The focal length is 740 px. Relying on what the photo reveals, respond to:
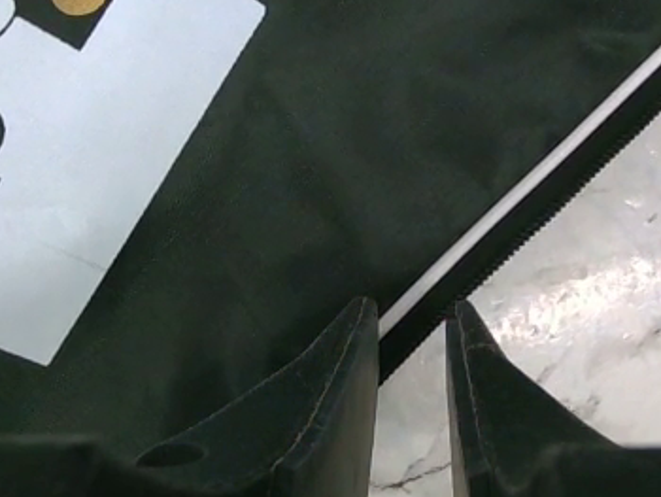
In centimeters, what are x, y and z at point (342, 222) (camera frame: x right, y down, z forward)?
(0.3, -0.6, 15.7)

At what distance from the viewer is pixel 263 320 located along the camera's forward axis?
161mm

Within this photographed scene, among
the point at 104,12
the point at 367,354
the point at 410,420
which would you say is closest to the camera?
the point at 367,354

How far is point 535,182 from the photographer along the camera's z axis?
15.5 centimetres

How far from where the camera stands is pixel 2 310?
0.506ft

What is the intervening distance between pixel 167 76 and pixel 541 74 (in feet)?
0.25

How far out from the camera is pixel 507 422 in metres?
0.09

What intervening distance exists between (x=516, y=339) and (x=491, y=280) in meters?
0.02

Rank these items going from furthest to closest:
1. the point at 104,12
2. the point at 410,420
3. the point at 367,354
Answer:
1. the point at 410,420
2. the point at 104,12
3. the point at 367,354

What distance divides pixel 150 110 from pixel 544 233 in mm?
102

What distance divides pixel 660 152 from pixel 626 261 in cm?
3.2

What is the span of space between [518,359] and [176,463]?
0.437 ft

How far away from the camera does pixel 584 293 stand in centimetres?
19.2

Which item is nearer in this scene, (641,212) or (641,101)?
(641,101)

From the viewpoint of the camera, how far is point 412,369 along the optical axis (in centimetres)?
18.9

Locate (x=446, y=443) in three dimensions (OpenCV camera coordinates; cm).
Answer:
(3.0, 5.0, 19.1)

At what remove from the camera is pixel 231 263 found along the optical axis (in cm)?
15.9

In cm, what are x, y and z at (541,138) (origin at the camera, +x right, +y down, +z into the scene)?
(4.5, -2.4, 15.4)

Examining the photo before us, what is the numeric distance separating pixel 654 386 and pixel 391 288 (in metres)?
0.09

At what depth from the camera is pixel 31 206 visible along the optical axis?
0.499ft

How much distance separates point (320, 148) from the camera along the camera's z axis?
6.11 inches

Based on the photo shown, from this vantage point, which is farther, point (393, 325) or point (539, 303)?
point (539, 303)

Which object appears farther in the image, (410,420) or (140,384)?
(410,420)
